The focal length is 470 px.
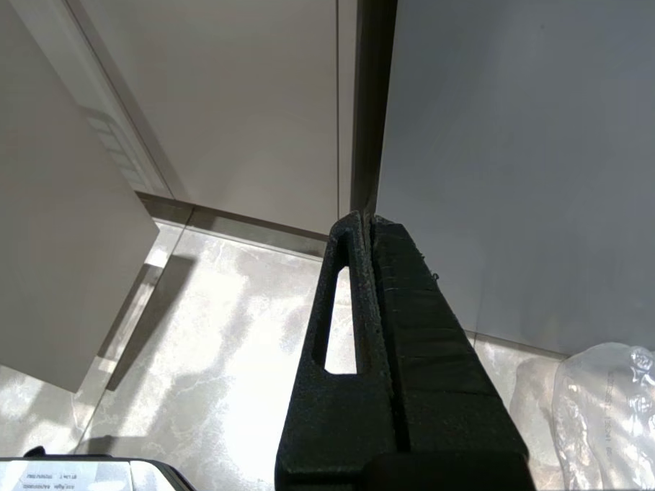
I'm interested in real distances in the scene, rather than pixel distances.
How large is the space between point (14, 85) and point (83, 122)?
0.372 feet

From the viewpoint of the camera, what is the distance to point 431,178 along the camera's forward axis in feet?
1.60

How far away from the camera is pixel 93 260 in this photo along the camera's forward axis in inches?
27.45

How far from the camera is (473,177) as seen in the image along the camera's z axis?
467 millimetres

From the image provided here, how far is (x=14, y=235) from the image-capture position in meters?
0.54

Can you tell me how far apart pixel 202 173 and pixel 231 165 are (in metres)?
0.07

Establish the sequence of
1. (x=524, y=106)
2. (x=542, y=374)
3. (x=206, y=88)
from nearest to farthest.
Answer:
(x=524, y=106), (x=206, y=88), (x=542, y=374)

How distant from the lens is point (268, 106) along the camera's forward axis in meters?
0.59

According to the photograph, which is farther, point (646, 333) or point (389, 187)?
point (646, 333)

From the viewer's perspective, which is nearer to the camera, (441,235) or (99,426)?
(441,235)

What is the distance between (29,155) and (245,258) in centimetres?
46.5

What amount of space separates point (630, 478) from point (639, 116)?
56.0cm

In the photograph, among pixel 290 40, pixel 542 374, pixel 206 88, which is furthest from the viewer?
pixel 542 374

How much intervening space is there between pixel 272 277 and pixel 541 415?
1.778ft

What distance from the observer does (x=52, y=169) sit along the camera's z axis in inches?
22.47

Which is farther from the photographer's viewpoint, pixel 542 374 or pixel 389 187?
pixel 542 374

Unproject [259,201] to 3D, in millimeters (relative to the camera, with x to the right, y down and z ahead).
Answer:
(-117, -75, 793)

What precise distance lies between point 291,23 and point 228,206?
1.396ft

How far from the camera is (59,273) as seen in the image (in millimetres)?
634

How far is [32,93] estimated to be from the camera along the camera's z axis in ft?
1.68

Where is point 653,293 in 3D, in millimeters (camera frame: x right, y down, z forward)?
(386, 57, 544)

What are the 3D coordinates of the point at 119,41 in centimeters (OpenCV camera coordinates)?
(-25.2, -24.8, 56.0)

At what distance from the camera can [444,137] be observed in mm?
434
